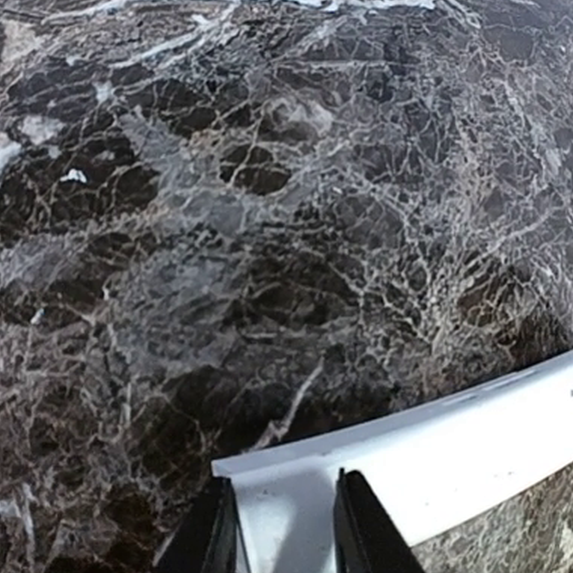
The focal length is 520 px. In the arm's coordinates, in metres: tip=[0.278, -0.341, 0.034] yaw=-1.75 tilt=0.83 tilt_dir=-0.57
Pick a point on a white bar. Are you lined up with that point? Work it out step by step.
White bar: at (448, 459)
Spot straight below the gripper: (286, 494)
Gap right in the picture ≈ 0.040 m
Gap up in the picture ≈ 0.002 m
Picture right, in the arm's axes = (cos(yaw), sin(yaw)) = (cos(-1.75), sin(-1.75)) = (-0.178, -0.984)
Picture up, in the arm's axes = (-sin(yaw), cos(yaw)) = (0.984, -0.178)
Move = gap right * picture right + gap up * picture up = 0.040 * (-0.178, -0.984) + 0.002 * (0.984, -0.178) = (-0.005, -0.040) m
Goal = tip + move = (0.278, -0.341) + (-0.005, -0.040) = (0.273, -0.381) m
Length of the move = sqrt((-0.005)^2 + (-0.040)^2) = 0.040 m
Lined up (within 0.02 m)? 0.040 >= 0.02, so no
